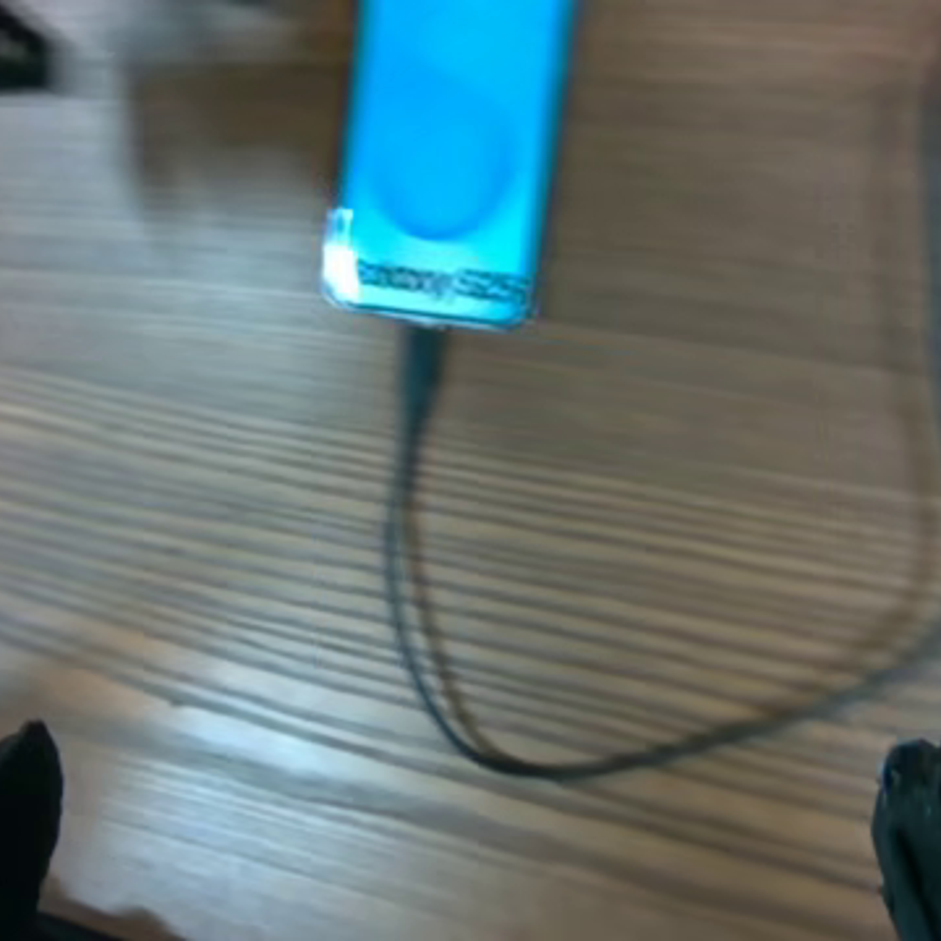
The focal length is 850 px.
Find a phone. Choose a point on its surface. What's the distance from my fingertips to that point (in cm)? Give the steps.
Where the fingertips would meet: pixel (468, 779), depth: about 9.5 cm
Phone: pixel (463, 61), depth: about 26.9 cm
Forward = object depth - fingertip depth = 26.9 - 9.5 = 17.4 cm
Right of the fingertips: about -0.2 cm
Down from the fingertips: about -16.4 cm
Straight-line distance = sqrt(forward^2 + right^2 + down^2) = sqrt(17.4^2 + (-0.2)^2 + (-16.4)^2) = 23.9 cm
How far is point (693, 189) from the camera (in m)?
0.262
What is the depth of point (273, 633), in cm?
31.5
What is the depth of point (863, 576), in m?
0.259
